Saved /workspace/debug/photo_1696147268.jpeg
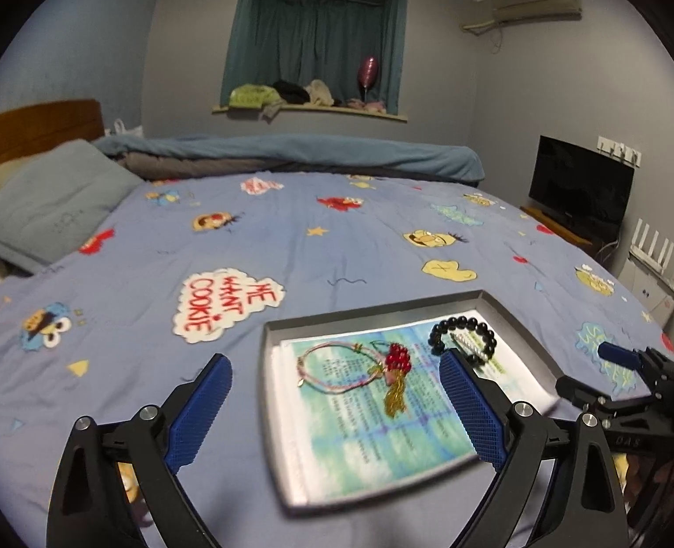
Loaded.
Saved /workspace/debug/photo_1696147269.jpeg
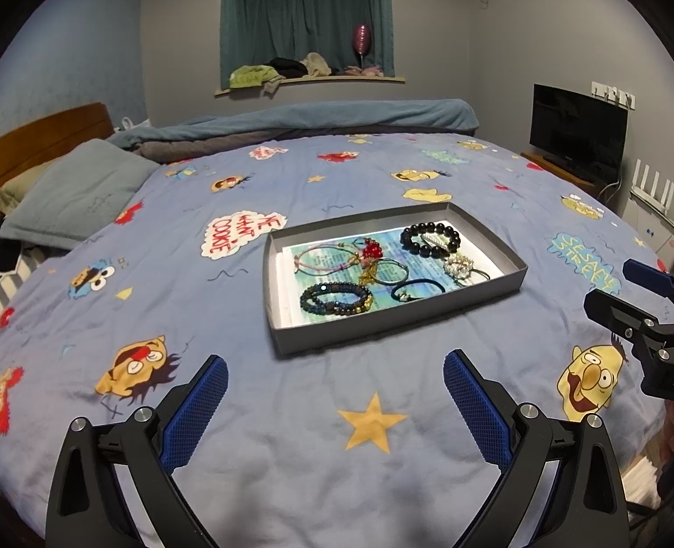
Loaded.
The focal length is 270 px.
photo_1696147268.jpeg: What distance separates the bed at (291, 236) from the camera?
approx. 532 mm
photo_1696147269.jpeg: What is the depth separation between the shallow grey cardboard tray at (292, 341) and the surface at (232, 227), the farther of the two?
approx. 220 mm
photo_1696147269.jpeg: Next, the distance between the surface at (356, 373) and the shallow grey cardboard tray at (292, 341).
approx. 63 mm
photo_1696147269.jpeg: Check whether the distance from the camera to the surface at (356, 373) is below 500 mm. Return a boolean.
true
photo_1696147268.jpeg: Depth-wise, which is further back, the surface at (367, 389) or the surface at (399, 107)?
the surface at (399, 107)
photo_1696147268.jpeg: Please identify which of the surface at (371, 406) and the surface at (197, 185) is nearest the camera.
the surface at (371, 406)
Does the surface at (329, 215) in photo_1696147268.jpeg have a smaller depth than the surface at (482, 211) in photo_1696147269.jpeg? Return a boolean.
false
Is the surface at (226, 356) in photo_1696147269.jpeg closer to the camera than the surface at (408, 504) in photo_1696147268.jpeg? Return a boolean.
false
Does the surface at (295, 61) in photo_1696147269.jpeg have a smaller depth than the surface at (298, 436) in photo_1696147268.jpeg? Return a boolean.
false
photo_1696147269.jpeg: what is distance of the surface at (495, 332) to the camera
approx. 235 mm
